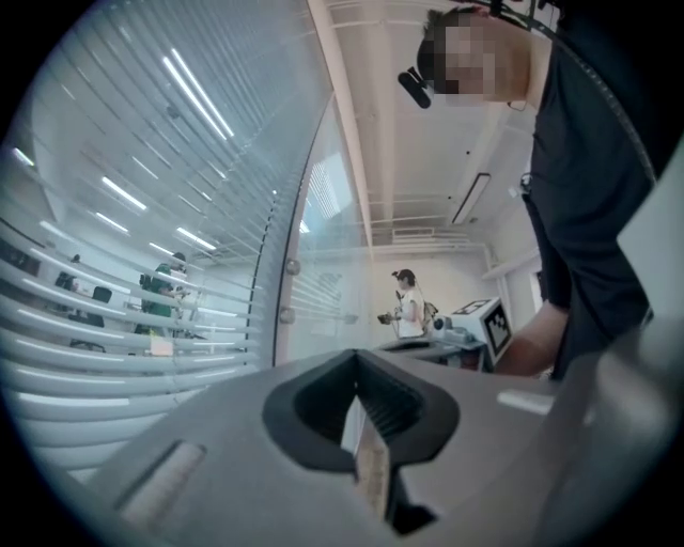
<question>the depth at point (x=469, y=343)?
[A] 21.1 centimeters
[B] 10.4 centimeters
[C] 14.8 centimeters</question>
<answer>[C] 14.8 centimeters</answer>
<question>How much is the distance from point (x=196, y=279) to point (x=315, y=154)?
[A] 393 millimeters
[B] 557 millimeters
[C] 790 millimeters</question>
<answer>[B] 557 millimeters</answer>
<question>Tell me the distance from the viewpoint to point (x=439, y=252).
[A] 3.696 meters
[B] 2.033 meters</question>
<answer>[A] 3.696 meters</answer>
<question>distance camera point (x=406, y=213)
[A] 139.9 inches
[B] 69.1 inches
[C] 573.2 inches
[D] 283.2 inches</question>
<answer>[A] 139.9 inches</answer>
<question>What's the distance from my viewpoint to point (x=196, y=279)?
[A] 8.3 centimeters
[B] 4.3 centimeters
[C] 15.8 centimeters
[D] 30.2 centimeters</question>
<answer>[C] 15.8 centimeters</answer>
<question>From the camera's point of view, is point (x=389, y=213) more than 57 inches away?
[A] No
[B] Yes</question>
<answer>[B] Yes</answer>
